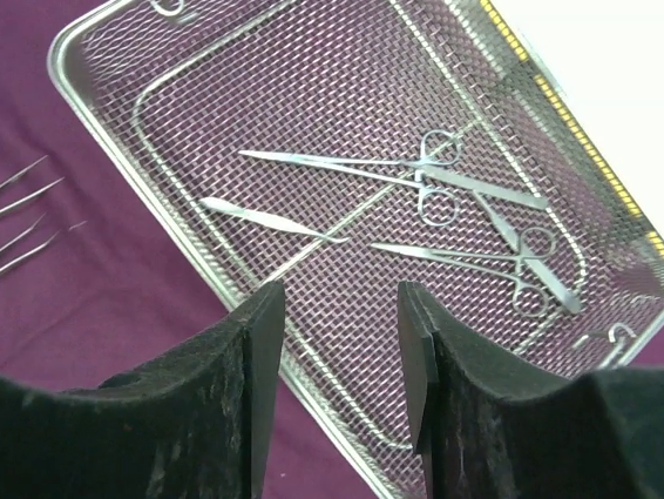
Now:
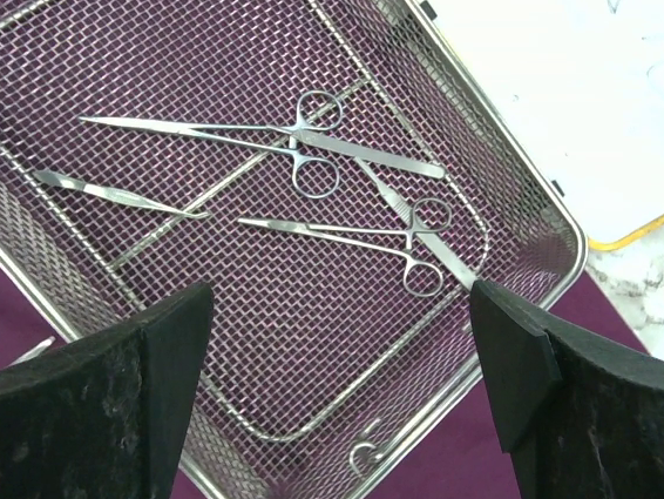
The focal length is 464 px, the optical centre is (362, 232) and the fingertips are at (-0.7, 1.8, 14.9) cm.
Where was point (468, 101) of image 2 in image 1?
[569, 140]
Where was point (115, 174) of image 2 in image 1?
[267, 201]
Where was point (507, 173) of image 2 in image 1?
[603, 205]
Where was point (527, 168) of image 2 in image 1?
[622, 201]
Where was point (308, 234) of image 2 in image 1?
[430, 258]
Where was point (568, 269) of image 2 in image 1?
out of view
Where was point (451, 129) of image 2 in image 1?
[552, 165]
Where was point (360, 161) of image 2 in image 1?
[476, 193]
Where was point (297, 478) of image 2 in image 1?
[421, 482]
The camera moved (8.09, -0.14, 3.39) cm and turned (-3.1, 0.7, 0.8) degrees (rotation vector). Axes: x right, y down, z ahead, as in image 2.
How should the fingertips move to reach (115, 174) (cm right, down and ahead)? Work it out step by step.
Match in image 1: (267, 201)
Lens distortion: small
With the camera's turn undone = (267, 201) rotated by (3.1, -0.7, -0.8) degrees = (260, 177)
Disparity in x = 260 − 115 = 145 px
Pixels from centre = 260 − 362 = -102 px
Depth = (focal length × move right − pixels from centre × move ahead) / disparity = (464 × 8.09 − (-102) × 3.39) / 145 = (3753.76 − (-345.78)) / 145 = 4099.54 / 145 = 28.3 cm
Right of the camera = (x − centre x) × depth / focal length = (115 − 362) × 28.3 / 464 = -15.1 cm
Down from the camera = (y − centre y) × depth / focal length = (174 − 232) × 28.3 / 464 = -3.5 cm
Offset = (right, down, depth) − fingertips = (-15.1, -3.5, 28.3) − (-0.7, 1.8, 14.9) = (-14.4, -5.3, 13.4) cm
Between the fingers? no
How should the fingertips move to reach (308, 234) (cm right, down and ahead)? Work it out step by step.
Match in image 1: (430, 258)
Lens distortion: small
With the camera's turn undone = (430, 258) rotated by (3.1, -0.7, -0.8) degrees = (424, 232)
Disparity in x = 424 − 308 = 116 px
Pixels from centre = 424 − 362 = 62 px
Depth = (focal length × move right − pixels from centre × move ahead) / disparity = (464 × 8.09 − 62 × 3.39) / 116 = (3753.76 − 210.18) / 116 = 3543.58 / 116 = 30.5 cm
Right of the camera = (x − centre x) × depth / focal length = (308 − 362) × 30.5 / 464 = -3.5 cm
Down from the camera = (y − centre y) × depth / focal length = (234 − 232) × 30.5 / 464 = 0.1 cm
Offset = (right, down, depth) − fingertips = (-3.5, 0.1, 30.5) − (-0.7, 1.8, 14.9) = (-2.8, -1.7, 15.6) cm
Between the fingers? no
